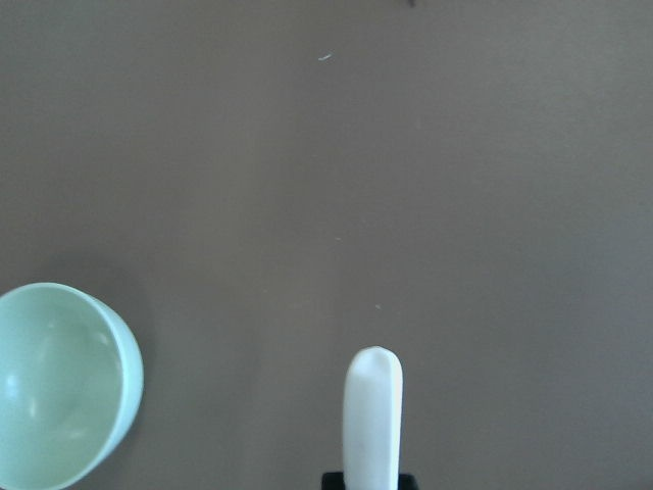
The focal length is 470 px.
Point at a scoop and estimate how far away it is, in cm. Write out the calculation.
Location: (374, 380)
Edges: (342, 417), (400, 420)
Apparent size = sqrt((400 - 342)**2 + (420 - 417)**2) = 58 px
True size ~ 1.8 cm
Distance from the camera = focal length * true size / apparent size = 470 * 1.8 / 58 = 14.6 cm
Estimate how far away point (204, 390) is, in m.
0.34
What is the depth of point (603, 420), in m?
0.29
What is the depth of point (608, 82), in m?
0.32
